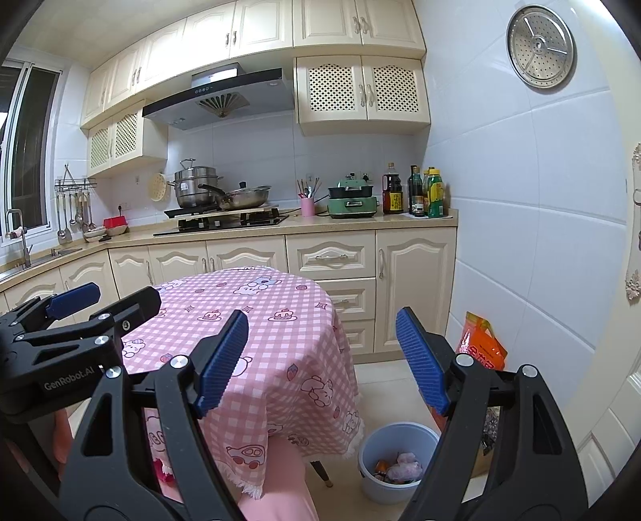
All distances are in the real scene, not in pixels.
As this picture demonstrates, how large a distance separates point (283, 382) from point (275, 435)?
9.74 inches

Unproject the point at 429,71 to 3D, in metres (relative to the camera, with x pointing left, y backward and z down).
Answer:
(-0.607, -1.047, -0.997)

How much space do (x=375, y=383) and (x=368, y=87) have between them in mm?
1593

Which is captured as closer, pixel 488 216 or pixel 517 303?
pixel 517 303

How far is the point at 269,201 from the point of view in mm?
1625

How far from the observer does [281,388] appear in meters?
0.30

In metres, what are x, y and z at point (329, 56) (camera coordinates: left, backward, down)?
(-0.040, -1.127, -1.106)

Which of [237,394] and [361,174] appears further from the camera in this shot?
[361,174]

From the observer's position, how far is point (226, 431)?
233 mm

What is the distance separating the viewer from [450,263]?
1111 mm

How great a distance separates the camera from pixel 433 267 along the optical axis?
3.683ft

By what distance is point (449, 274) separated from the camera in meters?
1.12

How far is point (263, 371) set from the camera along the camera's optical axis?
0.30 m

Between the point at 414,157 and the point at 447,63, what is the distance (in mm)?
755

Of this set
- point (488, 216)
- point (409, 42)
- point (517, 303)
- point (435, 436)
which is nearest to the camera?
point (435, 436)

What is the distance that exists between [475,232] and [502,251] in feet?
0.65

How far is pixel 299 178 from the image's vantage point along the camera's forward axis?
1.59 m

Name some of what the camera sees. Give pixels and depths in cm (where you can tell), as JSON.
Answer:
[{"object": "trash", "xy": [401, 467]}, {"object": "blue bin", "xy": [373, 441], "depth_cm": 56.8}]
